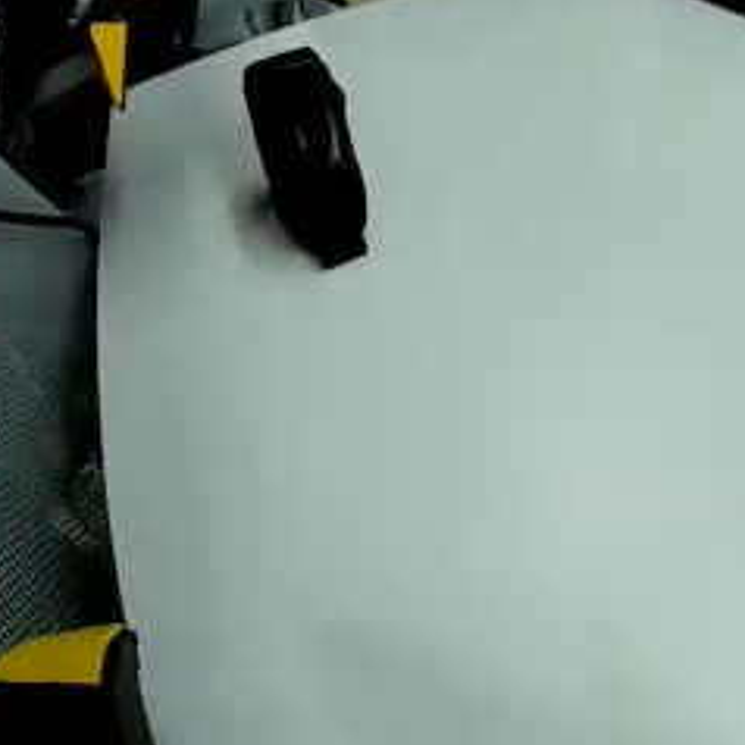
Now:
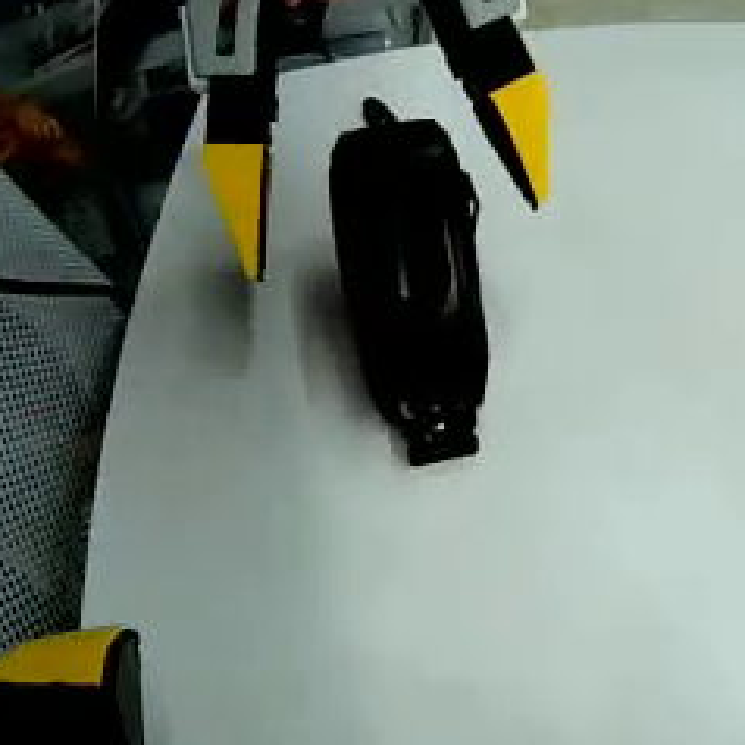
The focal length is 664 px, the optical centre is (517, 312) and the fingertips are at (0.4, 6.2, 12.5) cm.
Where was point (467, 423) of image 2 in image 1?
[359, 236]
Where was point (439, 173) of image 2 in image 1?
[313, 75]
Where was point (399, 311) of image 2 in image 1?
[300, 160]
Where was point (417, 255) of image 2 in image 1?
[309, 119]
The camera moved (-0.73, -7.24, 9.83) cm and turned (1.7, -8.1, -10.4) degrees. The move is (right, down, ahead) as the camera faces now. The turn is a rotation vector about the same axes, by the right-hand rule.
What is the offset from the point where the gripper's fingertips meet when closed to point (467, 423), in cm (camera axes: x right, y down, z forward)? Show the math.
Same point in image 1: (359, 236)
Lens distortion: small
Without the rotation = (359, 236) rotated by (-1.7, 8.1, 10.4) degrees = (469, 239)
Shift in y = 239 - 423 = -184 px
Pixels from centre = 239 - 312 = -73 px
Depth = (focal length * move down - pixels from centre * move ahead) / shift = (664 * (-7.24) - (-73) * 9.83) / (-184) = (-4807.36 - (-717.59)) / (-184) = -4089.77 / (-184) = 22.2 cm
Right of the camera = (x - centre x) * depth / focal length = (467 - 517) * 22.2 / 664 = -1.7 cm
Down from the camera = (y - centre y) * depth / focal length = (423 - 312) * 22.2 / 664 = 3.7 cm
Offset = (right, down, depth) - fingertips = (-1.7, 3.7, 22.2) - (0.4, 6.2, 12.5) = (-2.1, -2.5, 9.7) cm
Would closing now pinch that exact spot? no
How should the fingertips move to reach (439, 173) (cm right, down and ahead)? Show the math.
Same point in image 1: (313, 75)
Lens distortion: too large to triangulate
Estimated depth ~ 21.9 cm
Right of the camera = (x - centre x) * depth / focal length = (439 - 517) * 21.9 / 664 = -2.6 cm
Down from the camera = (y - centre y) * depth / focal length = (173 - 312) * 21.9 / 664 = -4.6 cm
Offset = (right, down, depth) - fingertips = (-2.6, -4.6, 21.9) - (0.4, 6.2, 12.5) = (-3.0, -10.8, 9.4) cm
Would closing now pinch that exact spot? no
